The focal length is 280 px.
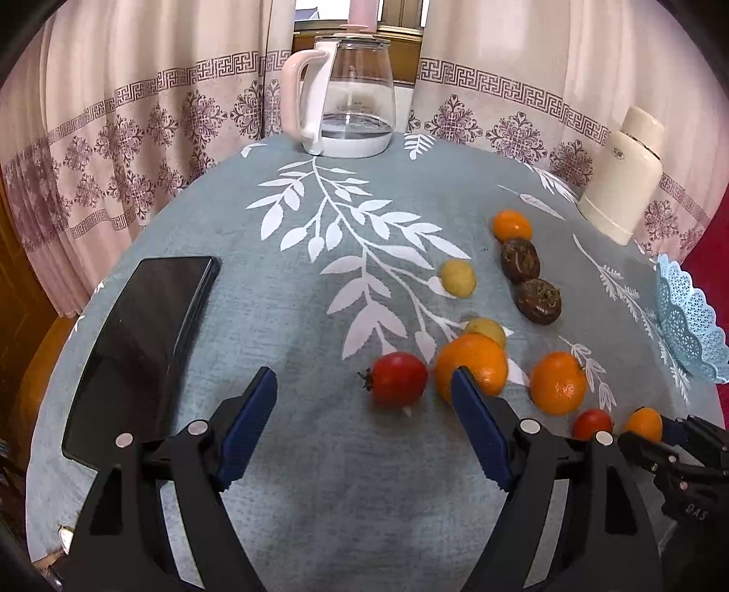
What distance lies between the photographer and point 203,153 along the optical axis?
0.520 meters

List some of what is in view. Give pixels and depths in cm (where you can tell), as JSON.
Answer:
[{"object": "basket", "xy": [687, 328]}, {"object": "round orange", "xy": [471, 364]}, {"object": "larger tomato", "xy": [397, 379], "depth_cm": 12.6}, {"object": "phone", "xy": [141, 350], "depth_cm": 12.6}]

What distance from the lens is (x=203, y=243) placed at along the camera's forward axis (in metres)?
0.204

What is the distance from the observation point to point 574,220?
328mm

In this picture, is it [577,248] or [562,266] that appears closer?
[562,266]

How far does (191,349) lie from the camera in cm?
14.1

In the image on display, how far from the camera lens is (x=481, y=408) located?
0.080 m

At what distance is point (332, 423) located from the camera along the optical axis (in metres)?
0.127

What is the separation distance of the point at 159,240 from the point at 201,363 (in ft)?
0.469

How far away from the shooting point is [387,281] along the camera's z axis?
0.199m

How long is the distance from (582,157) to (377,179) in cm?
57.6

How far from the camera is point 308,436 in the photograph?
0.395 ft

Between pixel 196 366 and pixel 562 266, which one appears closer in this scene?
pixel 196 366

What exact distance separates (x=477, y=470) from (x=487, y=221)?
247 mm

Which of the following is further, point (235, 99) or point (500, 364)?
point (235, 99)

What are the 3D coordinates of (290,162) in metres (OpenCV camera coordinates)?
(-0.092, -0.177, 0.328)

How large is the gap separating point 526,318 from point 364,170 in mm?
254

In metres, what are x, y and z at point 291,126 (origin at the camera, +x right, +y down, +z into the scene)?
(-0.089, -0.218, 0.301)
